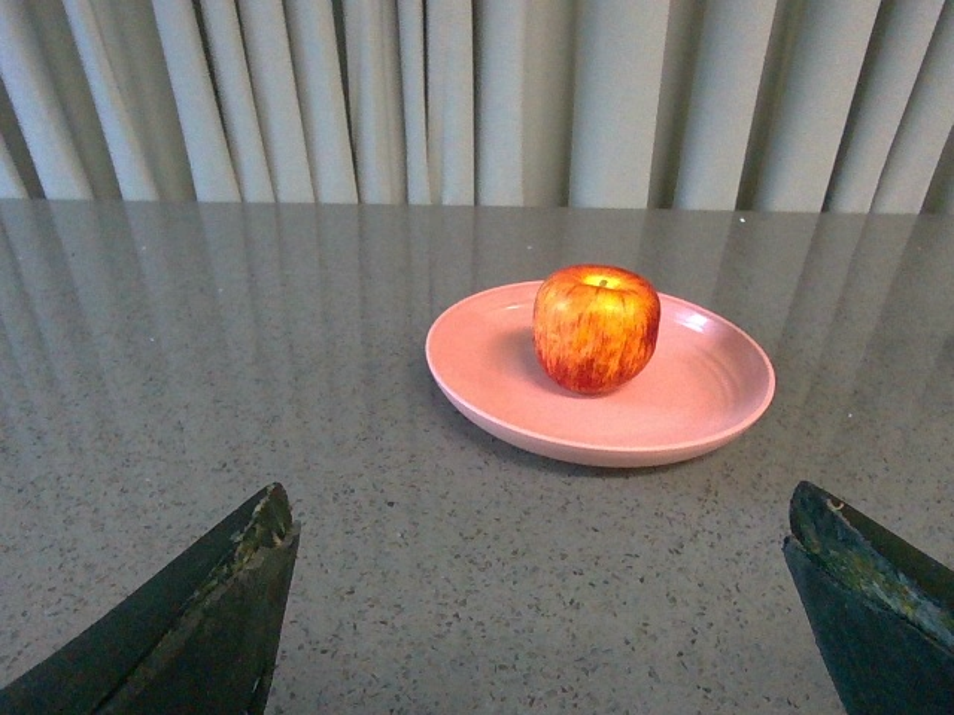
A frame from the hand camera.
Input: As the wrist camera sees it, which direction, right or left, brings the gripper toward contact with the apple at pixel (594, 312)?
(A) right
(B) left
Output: A
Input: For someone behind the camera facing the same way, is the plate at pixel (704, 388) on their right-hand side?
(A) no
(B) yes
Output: B
